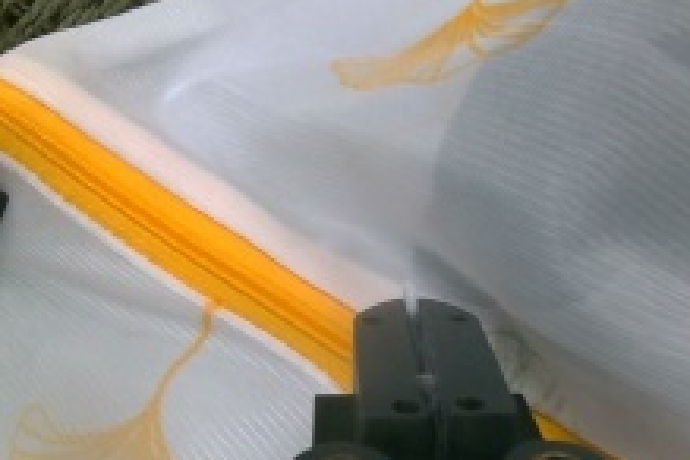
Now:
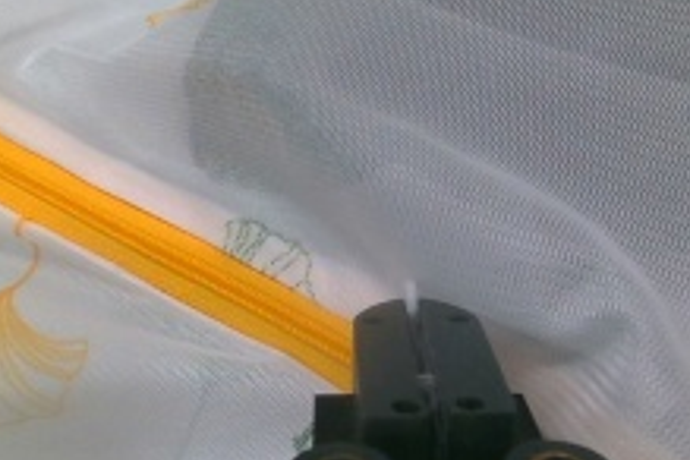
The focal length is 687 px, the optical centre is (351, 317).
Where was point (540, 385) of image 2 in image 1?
out of view
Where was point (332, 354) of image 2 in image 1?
out of view
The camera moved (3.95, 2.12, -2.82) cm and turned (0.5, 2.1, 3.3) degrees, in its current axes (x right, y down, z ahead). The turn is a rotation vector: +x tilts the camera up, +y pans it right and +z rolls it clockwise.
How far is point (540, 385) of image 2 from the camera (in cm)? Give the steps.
In image 1: out of view, so can't triangulate
Estimated depth ≈ 10.8 cm
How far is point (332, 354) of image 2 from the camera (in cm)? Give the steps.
In image 1: out of view, so can't triangulate
Estimated depth ≈ 12.0 cm
